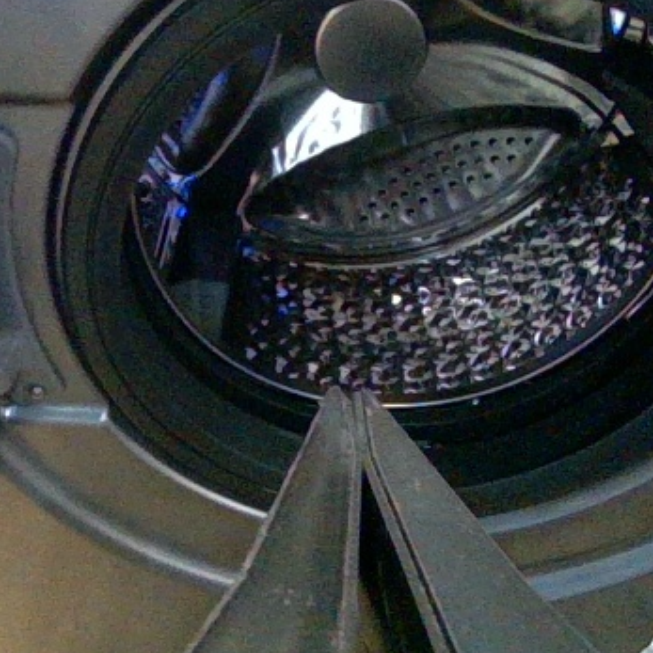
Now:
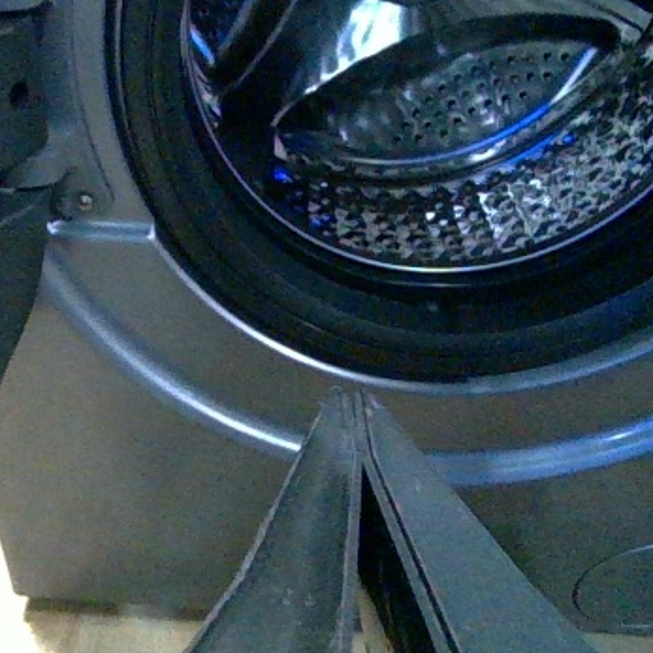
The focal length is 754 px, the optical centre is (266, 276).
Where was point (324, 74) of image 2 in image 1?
[288, 161]
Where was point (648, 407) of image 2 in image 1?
[591, 552]
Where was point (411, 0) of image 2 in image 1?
[372, 99]
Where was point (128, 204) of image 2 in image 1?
[79, 390]
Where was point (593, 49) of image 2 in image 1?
[556, 134]
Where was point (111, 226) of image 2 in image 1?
[64, 411]
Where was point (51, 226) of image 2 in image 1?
[6, 412]
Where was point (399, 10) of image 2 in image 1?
[362, 105]
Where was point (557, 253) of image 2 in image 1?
[506, 394]
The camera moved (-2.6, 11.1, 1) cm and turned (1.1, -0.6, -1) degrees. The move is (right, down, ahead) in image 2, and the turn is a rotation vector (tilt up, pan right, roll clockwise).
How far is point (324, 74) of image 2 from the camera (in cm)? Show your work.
Same point in image 1: (288, 161)
Lens distortion: small
With the camera's turn undone = (288, 161) rotated by (-1.1, 0.6, 1) degrees = (298, 176)
Shift in y = 176 - 74 = 102 px
Pixels from centre = 176 - 276 = -100 px
Depth = (focal length * move down - pixels from centre * move ahead) / shift = (754 * 11.1 - (-100) * 1) / 102 = (8369.4 - (-100)) / 102 = 8469.4 / 102 = 83.0 cm
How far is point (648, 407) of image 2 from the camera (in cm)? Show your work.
Same point in image 1: (591, 552)
Lens distortion: small
With the camera's turn undone = (591, 552) rotated by (-1.1, 0.6, 1) degrees = (598, 576)
Shift in y = 576 - 407 = 169 px
Pixels from centre = 576 - 276 = 300 px
Depth = (focal length * move down - pixels from centre * move ahead) / shift = (754 * 11.1 - 300 * 1) / 169 = (8369.4 - 300) / 169 = 8069.4 / 169 = 47.7 cm
